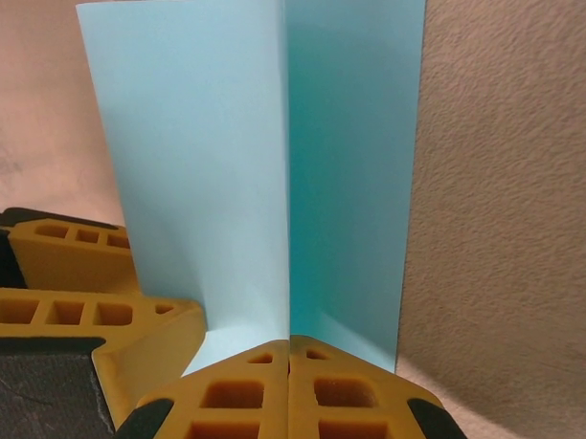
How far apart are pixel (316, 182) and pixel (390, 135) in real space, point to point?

About 2.3cm, straight-line.

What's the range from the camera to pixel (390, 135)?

About 7.5cm.

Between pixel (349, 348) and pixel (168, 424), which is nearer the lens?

Pixel (168, 424) is the nearer one.

